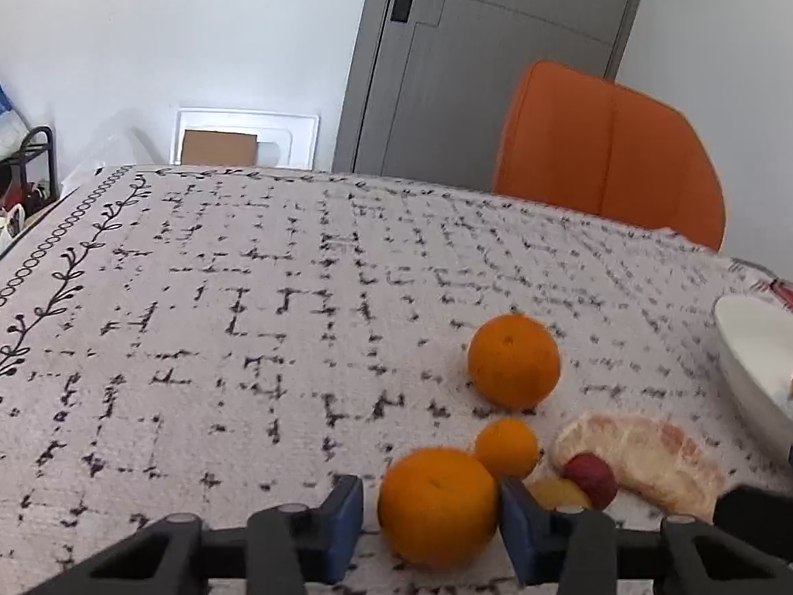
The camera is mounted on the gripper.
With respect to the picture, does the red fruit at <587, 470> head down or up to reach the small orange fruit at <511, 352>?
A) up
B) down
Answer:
A
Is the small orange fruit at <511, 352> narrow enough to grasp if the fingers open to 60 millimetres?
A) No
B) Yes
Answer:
B
